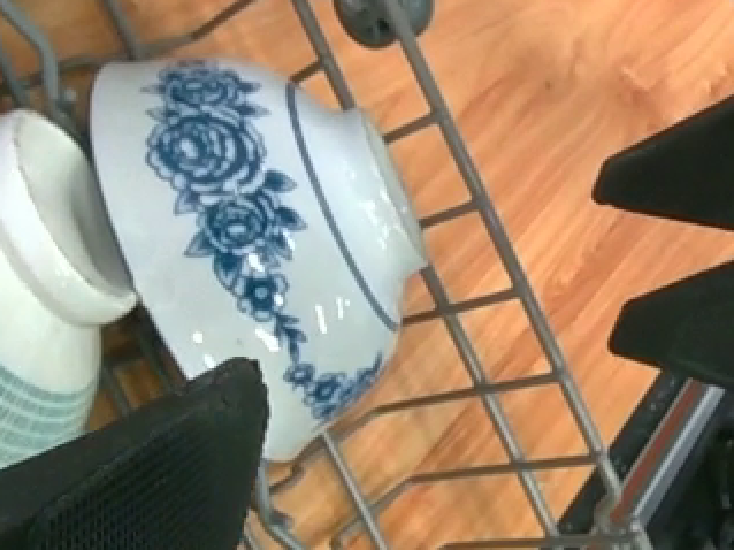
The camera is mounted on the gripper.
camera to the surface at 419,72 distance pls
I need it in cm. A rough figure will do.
29
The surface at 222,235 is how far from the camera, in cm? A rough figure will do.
24
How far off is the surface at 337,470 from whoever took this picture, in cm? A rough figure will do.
35
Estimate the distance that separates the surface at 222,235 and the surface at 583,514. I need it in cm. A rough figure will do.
27
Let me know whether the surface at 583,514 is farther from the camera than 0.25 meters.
yes
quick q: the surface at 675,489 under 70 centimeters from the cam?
yes
